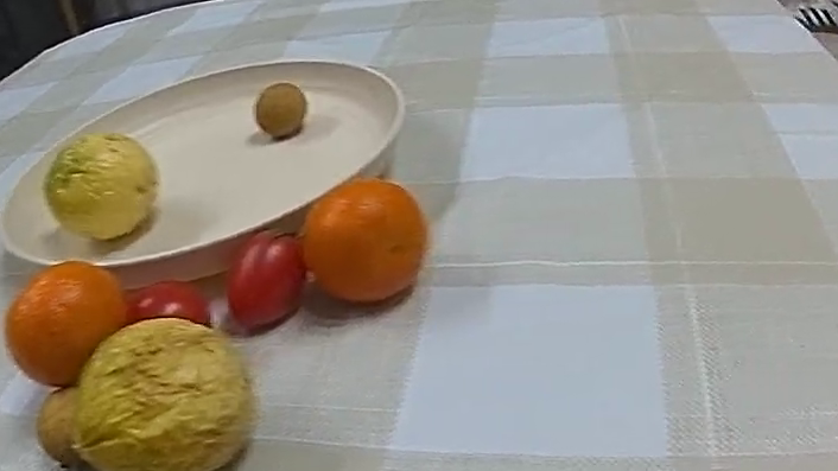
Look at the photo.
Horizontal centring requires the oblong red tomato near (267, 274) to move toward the right.
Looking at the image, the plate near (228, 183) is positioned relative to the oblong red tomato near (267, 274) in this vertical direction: up.
